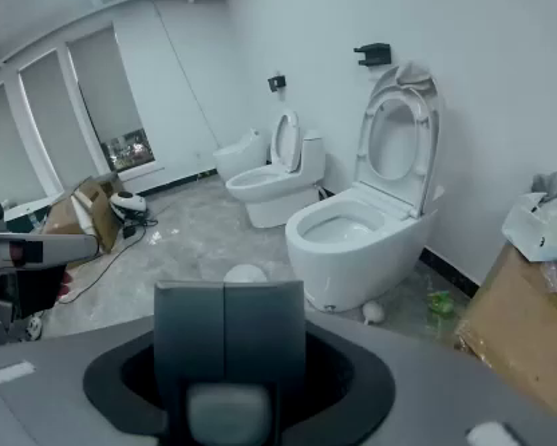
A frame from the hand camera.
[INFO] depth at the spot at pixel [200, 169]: 2.7 meters
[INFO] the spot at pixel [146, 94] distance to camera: 1.9 meters
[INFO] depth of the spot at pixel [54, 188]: 1.8 meters
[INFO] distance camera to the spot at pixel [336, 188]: 1.7 meters
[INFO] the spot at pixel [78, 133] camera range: 1.7 meters
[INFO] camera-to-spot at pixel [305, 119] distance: 1.6 meters
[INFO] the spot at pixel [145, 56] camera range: 1.7 meters
